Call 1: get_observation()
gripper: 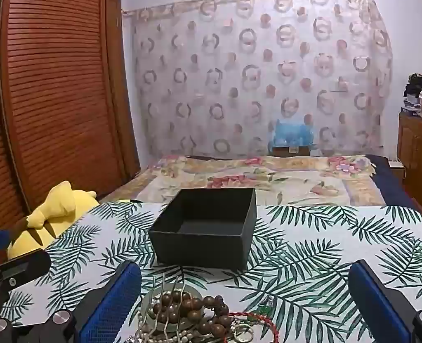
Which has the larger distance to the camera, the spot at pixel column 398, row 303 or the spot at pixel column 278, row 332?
The spot at pixel column 278, row 332, I'd say.
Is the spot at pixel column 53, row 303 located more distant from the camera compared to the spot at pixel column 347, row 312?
yes
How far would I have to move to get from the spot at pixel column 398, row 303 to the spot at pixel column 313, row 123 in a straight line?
That's roughly 2.147m.
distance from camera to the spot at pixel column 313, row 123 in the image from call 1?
It's 2.002m away.
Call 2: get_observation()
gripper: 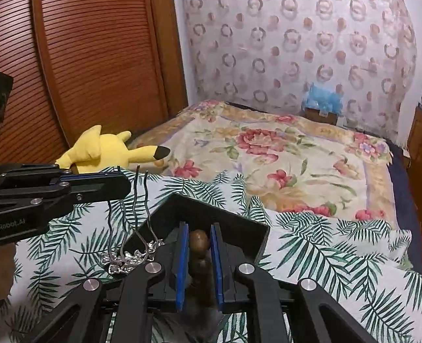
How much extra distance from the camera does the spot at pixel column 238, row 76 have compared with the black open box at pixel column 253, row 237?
Around 1.666m deeper.
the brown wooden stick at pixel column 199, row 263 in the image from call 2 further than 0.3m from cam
no
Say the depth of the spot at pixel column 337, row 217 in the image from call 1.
It's roughly 0.376m from the lens.
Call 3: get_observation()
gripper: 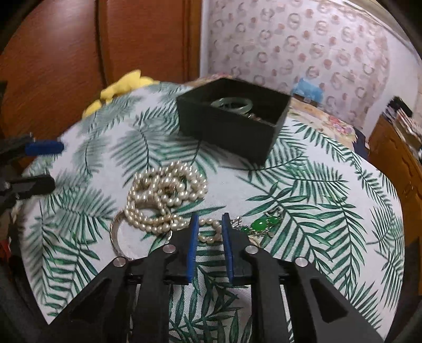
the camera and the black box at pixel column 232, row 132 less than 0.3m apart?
yes
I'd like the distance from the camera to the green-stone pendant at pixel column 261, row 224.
The depth is 0.139m.
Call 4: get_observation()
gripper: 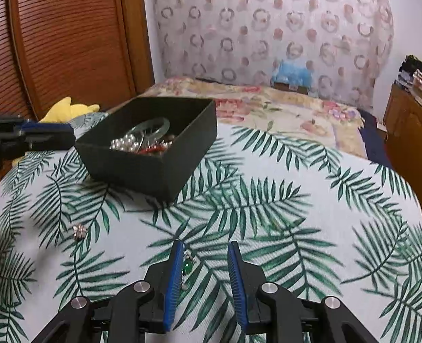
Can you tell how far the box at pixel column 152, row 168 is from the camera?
Approximately 0.175m.
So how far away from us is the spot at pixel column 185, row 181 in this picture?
About 0.218m from the camera.
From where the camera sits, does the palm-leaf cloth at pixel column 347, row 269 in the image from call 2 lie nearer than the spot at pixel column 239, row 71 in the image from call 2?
yes
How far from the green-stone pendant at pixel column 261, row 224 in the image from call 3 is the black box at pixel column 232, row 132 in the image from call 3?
Straight line: 0.103m.
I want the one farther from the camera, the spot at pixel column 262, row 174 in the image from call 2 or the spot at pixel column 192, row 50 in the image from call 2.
That's the spot at pixel column 192, row 50 in the image from call 2.
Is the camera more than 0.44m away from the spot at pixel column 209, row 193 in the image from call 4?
no
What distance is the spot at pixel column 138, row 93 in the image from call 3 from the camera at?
The camera is 0.349m from the spot at pixel column 138, row 93 in the image from call 3.
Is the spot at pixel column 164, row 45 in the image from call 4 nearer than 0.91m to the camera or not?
no
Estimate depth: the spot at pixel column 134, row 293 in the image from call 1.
The camera is 0.101m from the spot at pixel column 134, row 293 in the image from call 1.
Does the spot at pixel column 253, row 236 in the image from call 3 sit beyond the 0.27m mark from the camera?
no
